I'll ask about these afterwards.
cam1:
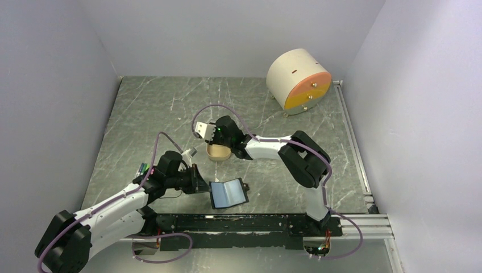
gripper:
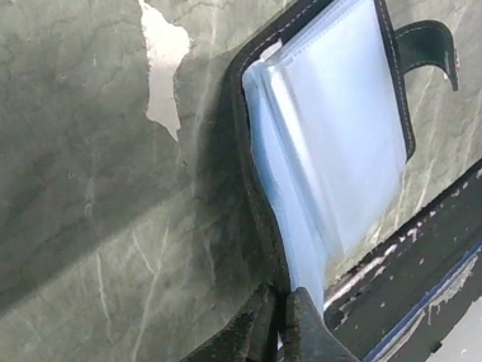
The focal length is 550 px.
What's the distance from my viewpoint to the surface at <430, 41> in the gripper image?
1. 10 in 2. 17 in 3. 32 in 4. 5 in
1.
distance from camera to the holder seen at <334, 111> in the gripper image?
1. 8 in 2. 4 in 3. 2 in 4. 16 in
1.
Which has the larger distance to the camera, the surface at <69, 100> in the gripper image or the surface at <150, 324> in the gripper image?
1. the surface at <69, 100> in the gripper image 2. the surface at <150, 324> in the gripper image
2.
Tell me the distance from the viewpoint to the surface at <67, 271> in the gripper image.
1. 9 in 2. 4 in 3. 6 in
3.
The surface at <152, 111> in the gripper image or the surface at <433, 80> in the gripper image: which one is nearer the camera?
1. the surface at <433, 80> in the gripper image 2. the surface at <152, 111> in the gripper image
2.
